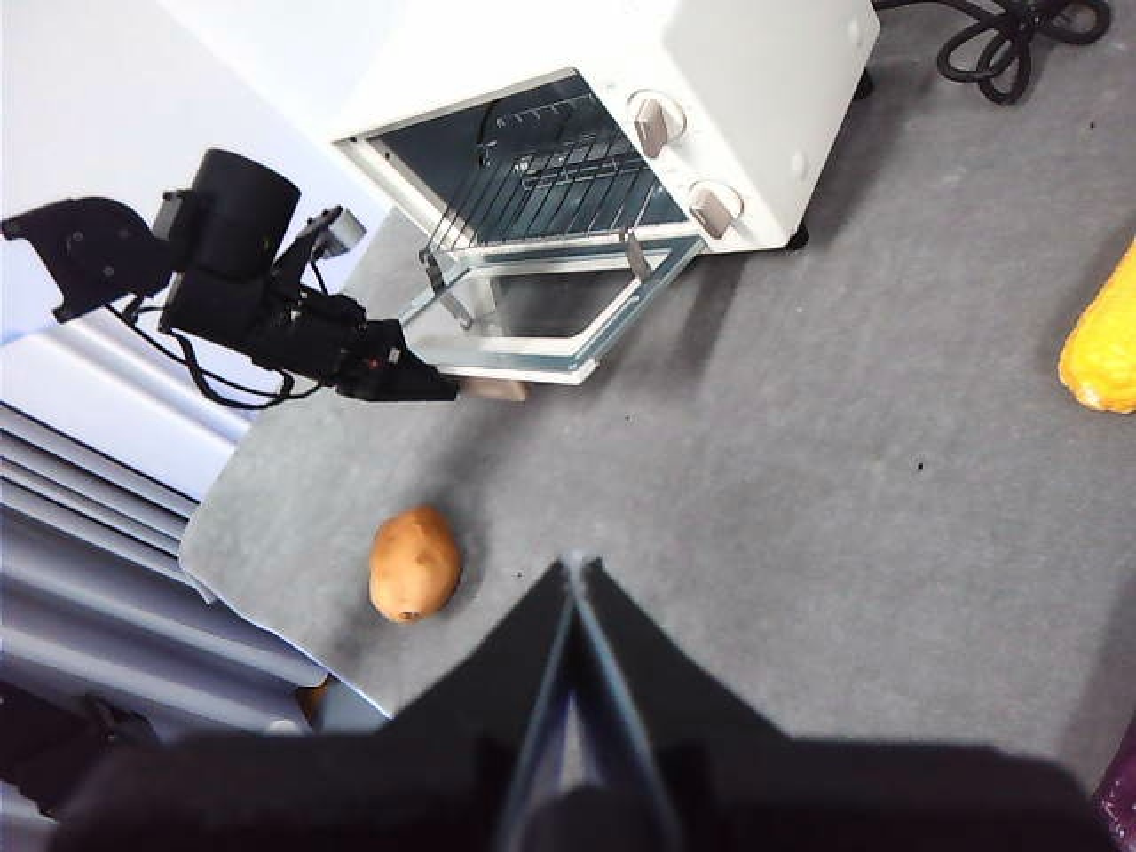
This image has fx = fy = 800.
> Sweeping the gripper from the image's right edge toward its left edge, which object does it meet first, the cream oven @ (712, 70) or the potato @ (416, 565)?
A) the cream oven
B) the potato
A
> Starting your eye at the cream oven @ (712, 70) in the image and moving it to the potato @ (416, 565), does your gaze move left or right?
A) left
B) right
A
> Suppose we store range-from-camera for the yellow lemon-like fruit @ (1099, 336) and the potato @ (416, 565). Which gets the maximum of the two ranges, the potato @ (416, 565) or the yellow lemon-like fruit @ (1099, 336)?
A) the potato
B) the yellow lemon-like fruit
A
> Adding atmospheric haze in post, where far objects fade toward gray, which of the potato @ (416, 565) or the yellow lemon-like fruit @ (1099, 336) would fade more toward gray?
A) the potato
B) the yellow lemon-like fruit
A
